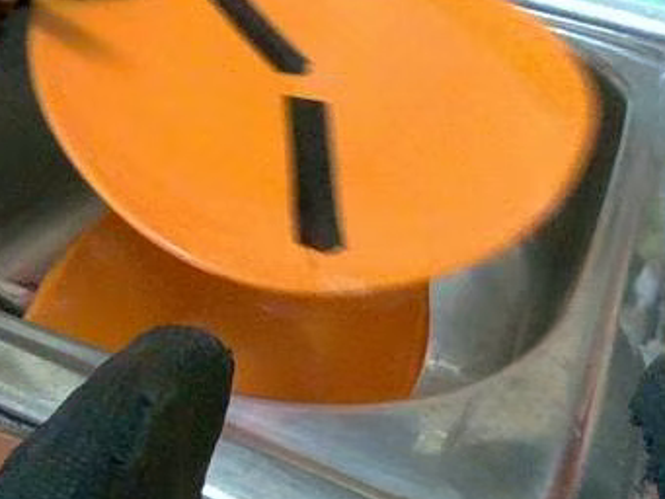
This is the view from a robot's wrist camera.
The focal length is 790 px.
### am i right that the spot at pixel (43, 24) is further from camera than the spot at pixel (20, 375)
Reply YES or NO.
YES

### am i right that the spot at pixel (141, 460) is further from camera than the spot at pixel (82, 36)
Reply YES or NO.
NO

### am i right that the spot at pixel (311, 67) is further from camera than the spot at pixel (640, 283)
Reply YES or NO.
YES

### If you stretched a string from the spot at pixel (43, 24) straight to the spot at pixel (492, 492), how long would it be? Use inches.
roughly 9.1 inches

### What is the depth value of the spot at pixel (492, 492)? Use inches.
roughly 7.4 inches

